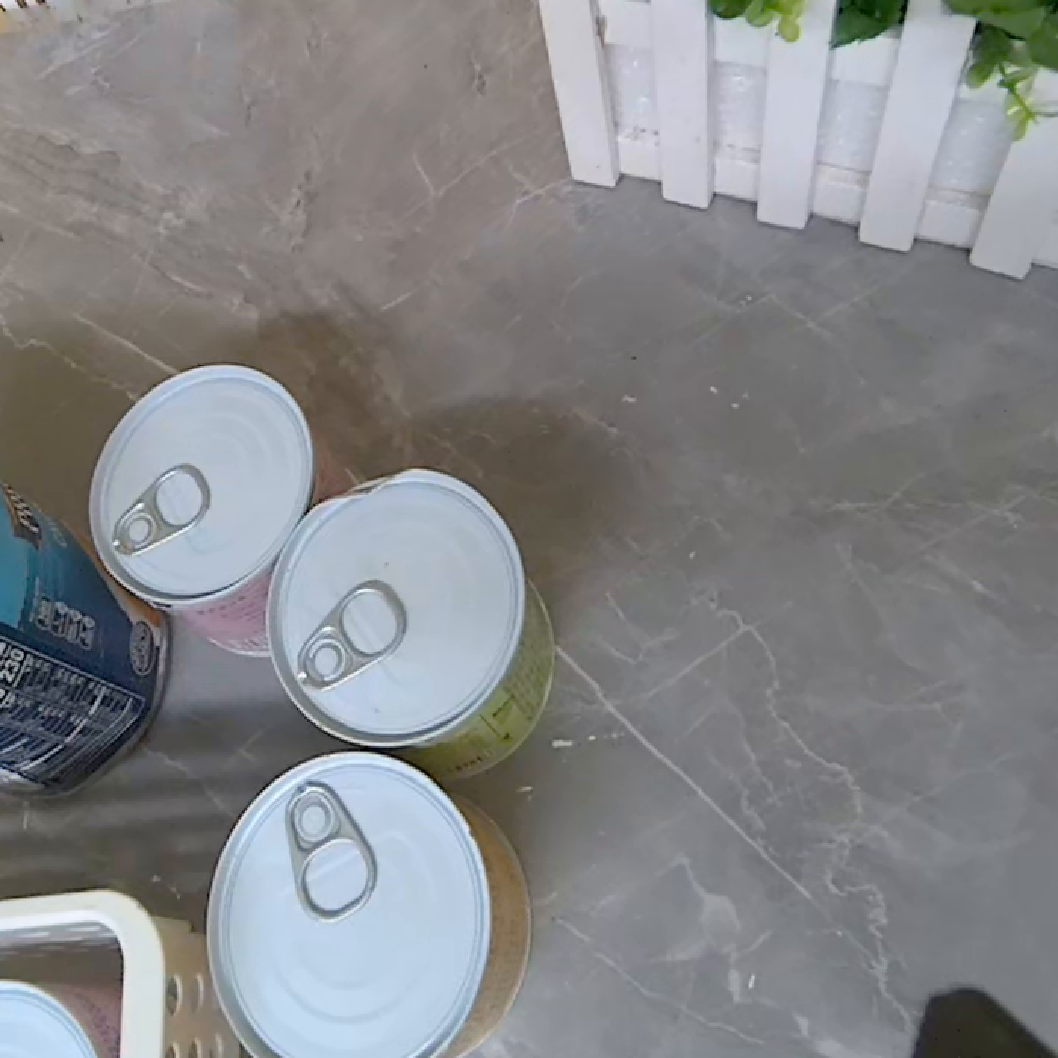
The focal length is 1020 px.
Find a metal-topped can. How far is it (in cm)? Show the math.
Position in the image: (406, 609)
Opposite edges: (286, 688), (527, 581)
Span in pixels = √((527 - 286)² + (688 - 581)²) = 264 px
Real span ≈ 7.4 cm
Depth = focal length · real span / span in pixels = 1020 · 7.4 / 264 = 28.6 cm
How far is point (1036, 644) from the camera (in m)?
0.305
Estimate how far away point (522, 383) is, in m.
0.379
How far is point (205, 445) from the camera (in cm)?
32.9
